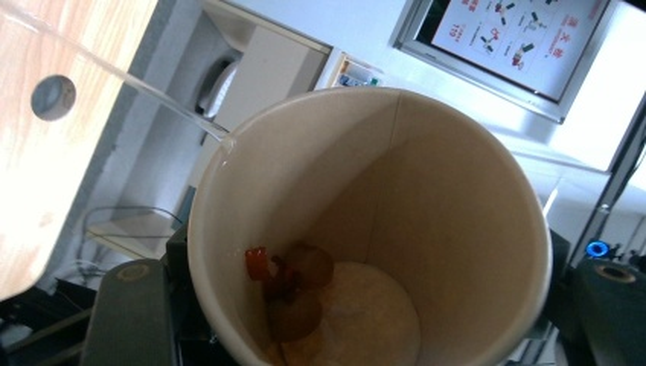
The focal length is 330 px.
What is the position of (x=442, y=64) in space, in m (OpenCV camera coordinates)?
(0.510, -0.499, 1.397)

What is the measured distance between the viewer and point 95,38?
0.353 metres

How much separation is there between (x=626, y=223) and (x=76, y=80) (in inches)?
75.89

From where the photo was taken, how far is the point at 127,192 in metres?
1.617

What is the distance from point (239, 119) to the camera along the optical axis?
145.9 centimetres

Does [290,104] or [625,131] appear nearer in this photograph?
[290,104]

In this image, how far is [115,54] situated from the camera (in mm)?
388

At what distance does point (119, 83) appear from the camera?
415 millimetres

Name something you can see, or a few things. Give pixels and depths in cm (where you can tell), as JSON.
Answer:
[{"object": "wooden tabletop", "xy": [46, 153], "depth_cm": 35.9}, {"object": "framed poster", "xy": [517, 38], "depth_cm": 138.6}, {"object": "paper cup", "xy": [396, 229], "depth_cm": 13.4}, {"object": "clear plastic straw", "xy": [130, 81]}]

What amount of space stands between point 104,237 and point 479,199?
5.772ft

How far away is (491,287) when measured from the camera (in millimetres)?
80

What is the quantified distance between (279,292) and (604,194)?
72.06 inches

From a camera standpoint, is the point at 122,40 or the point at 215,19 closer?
the point at 122,40

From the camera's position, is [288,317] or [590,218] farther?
[590,218]

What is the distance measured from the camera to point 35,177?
359 millimetres

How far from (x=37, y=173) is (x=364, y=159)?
0.405 m

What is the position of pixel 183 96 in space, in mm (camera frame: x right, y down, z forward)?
(-721, -447, 1719)

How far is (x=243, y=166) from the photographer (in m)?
0.087
